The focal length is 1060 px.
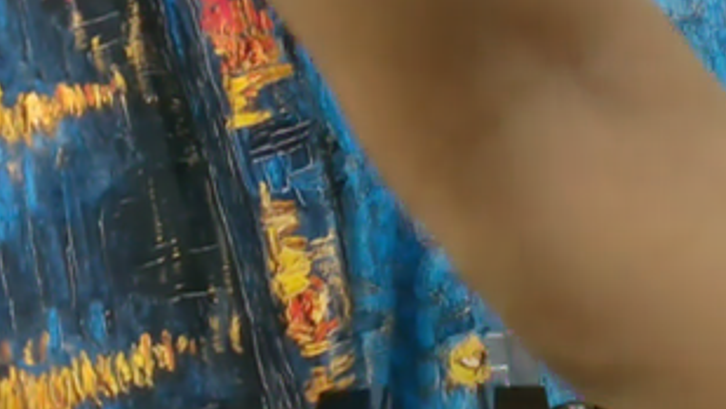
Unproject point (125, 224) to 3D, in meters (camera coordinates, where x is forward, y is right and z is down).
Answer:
(0.553, -0.119, 0.009)

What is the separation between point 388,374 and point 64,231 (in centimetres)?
18.1

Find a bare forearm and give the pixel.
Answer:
(492, 99)

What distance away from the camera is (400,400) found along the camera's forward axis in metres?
0.52

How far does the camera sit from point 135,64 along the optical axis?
56.2 cm

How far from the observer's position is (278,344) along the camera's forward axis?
53.4cm

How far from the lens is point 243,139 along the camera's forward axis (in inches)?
21.63

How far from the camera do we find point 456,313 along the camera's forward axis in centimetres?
52.4

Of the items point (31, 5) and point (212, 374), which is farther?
point (31, 5)

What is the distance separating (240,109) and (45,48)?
110 millimetres

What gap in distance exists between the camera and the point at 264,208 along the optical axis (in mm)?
543

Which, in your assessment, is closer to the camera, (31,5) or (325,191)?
(325,191)

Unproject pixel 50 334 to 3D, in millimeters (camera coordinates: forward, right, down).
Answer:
(552, -154, 64)

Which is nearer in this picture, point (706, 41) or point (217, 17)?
point (706, 41)

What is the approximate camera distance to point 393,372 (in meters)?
0.52

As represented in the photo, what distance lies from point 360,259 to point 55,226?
0.519ft

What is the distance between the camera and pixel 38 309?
21.82 inches

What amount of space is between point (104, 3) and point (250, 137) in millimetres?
108
